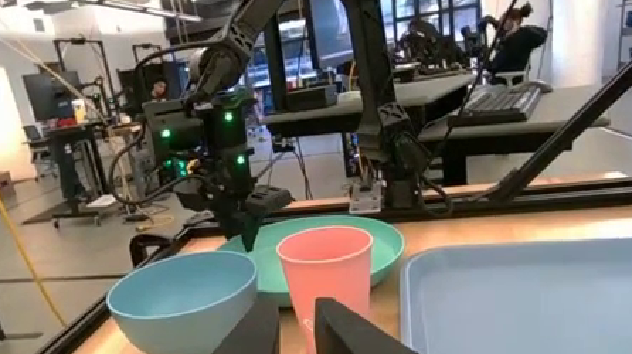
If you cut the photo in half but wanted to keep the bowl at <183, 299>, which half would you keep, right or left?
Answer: Left.
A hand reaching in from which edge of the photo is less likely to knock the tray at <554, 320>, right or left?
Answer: Left.
